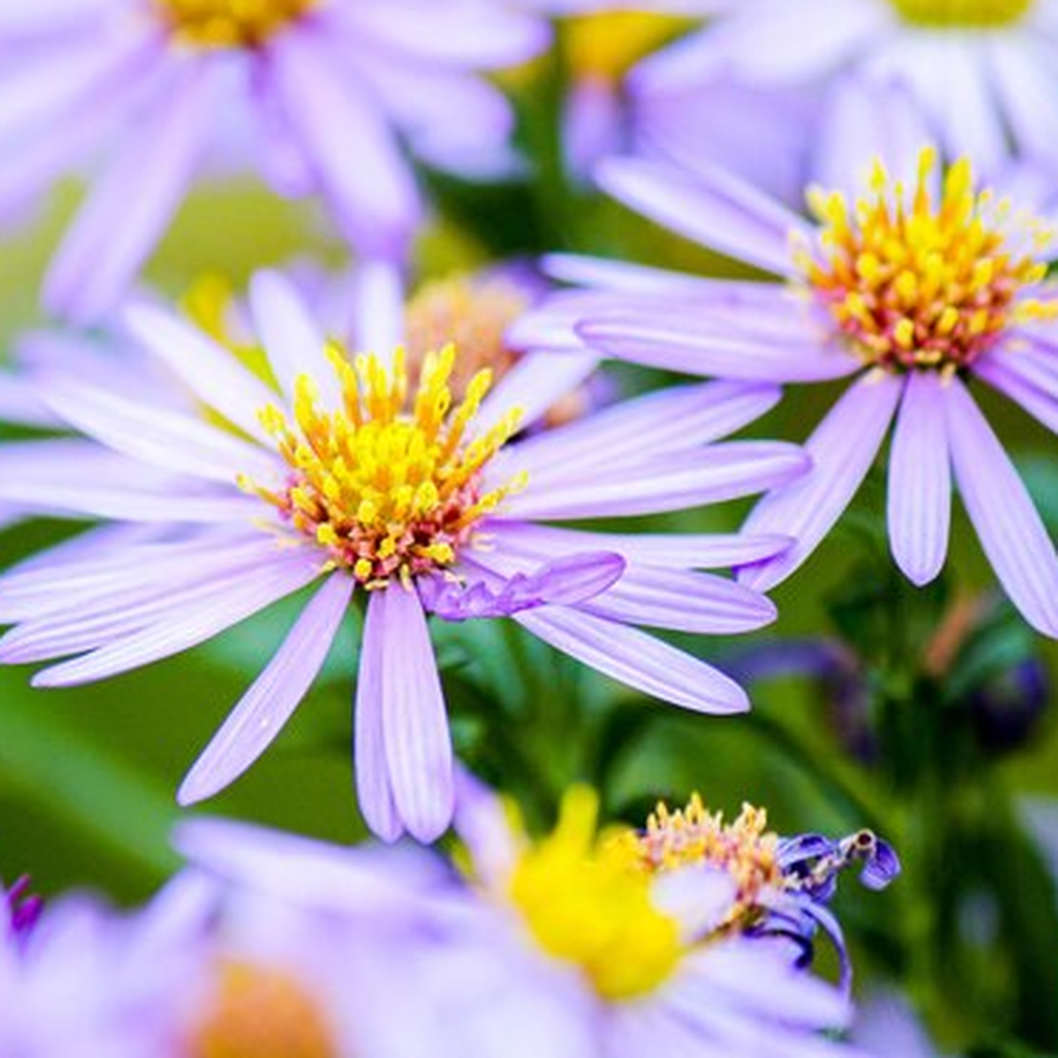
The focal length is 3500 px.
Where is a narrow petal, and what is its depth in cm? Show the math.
Pixel: (665, 483)
Edge pixels: (503, 509), (809, 460)
Size in the image = sqrt((809 - 503)^2 + (509 - 460)^2) = 310 px
Real size: about 1.1 cm
Depth = focal length * real size / size in the image = 3500 * 1.1 / 310 = 12.4 cm
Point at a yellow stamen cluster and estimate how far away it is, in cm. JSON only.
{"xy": [926, 268], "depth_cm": 12.8}
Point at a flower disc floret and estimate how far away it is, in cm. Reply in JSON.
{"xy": [387, 466], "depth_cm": 12.5}
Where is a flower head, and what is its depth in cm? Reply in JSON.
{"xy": [375, 529], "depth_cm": 12.3}
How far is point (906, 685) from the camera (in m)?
0.127
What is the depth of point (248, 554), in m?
0.123
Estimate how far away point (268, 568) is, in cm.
12.3
